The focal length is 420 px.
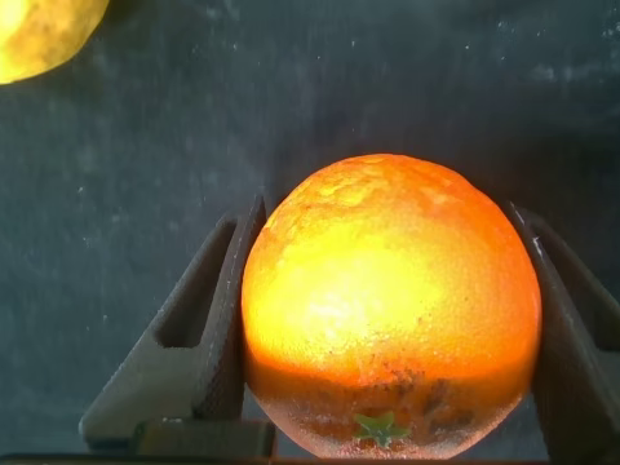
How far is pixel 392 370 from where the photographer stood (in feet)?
0.26

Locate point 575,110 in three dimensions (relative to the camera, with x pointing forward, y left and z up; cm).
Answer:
(10.3, -6.9, 3.2)

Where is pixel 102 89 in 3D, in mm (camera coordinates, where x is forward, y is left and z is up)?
(120, 56, 39)

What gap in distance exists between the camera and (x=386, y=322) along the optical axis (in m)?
0.08

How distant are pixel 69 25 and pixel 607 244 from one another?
0.15m

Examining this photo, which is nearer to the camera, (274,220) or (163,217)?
(274,220)

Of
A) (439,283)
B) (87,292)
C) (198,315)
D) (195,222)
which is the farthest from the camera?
(87,292)

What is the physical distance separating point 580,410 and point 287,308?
2.36 inches

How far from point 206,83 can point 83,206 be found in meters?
0.06

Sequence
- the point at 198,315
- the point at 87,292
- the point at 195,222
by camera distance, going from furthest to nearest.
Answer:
the point at 87,292, the point at 195,222, the point at 198,315

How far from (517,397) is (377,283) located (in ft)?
0.14

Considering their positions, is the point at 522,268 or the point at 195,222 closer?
the point at 522,268

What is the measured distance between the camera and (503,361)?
81 millimetres

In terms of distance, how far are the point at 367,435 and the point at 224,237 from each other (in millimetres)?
62

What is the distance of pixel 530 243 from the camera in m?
0.10

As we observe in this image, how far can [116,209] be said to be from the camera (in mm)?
141

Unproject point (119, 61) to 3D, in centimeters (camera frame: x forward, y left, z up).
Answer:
(11.5, 5.0, 4.5)

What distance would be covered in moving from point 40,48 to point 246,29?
0.144 feet

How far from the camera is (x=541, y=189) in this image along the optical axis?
11.5 centimetres

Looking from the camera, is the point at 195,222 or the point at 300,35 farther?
the point at 195,222

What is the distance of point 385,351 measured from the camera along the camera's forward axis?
78mm

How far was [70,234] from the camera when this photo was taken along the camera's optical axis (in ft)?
0.49

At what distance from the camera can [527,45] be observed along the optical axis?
0.319 feet
